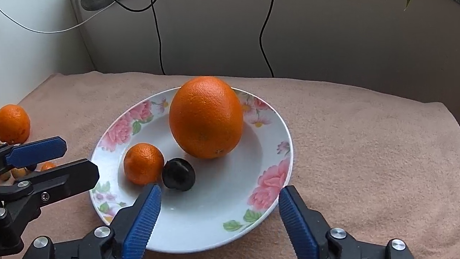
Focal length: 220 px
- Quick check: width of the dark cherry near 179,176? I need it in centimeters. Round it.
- About 3 cm, judging by the image.
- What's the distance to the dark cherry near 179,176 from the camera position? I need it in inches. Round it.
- It's 7 in away.
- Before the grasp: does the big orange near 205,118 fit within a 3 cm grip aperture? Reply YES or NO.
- NO
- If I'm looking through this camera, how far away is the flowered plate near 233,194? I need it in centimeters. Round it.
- Around 17 cm.
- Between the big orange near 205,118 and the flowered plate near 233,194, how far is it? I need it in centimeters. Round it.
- Looks like 6 cm.
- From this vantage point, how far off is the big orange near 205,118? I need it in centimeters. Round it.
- Looks like 17 cm.
